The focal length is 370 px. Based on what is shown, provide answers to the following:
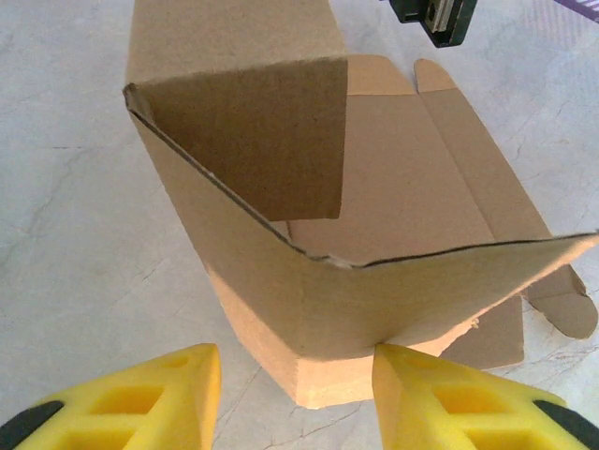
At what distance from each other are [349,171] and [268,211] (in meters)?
0.181

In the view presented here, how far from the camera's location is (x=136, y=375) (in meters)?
0.073

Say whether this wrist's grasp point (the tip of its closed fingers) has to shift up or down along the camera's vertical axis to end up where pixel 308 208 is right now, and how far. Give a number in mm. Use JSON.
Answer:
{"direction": "up", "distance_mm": 40}

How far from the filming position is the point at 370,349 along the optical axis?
0.092m

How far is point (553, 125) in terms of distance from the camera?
1.083 ft

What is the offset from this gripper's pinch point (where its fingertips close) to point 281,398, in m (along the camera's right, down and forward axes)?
(-0.007, 0.049, 0.086)

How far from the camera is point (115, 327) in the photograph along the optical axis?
7.34 inches

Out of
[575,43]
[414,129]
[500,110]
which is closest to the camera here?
[414,129]

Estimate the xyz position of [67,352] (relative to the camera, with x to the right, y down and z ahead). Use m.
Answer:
(-0.110, 0.061, 0.177)

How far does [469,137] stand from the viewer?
0.301m

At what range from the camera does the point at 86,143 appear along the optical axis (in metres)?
0.248

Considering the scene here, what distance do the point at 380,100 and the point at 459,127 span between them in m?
0.069

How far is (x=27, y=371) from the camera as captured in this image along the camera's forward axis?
17.0 cm

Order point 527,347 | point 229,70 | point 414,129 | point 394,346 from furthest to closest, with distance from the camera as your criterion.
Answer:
1. point 414,129
2. point 527,347
3. point 394,346
4. point 229,70

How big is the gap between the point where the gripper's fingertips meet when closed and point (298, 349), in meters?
0.008

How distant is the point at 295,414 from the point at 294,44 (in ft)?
0.541

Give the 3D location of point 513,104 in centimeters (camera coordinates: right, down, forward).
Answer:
(20.4, -11.3, 33.9)

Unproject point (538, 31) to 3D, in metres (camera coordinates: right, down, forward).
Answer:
(0.286, -0.228, 0.426)

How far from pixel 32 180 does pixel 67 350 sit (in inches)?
4.49

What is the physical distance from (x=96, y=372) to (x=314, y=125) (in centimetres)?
16.7

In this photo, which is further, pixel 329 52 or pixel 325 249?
pixel 325 249

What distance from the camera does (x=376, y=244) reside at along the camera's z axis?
23.3 cm

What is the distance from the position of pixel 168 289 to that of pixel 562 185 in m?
0.303

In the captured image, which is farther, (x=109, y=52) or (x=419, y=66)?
(x=419, y=66)

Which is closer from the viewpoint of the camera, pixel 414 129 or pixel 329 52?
pixel 329 52

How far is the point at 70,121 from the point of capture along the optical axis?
0.257m

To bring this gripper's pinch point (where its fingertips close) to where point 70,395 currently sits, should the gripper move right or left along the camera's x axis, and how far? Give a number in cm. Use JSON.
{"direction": "left", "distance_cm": 4.1}
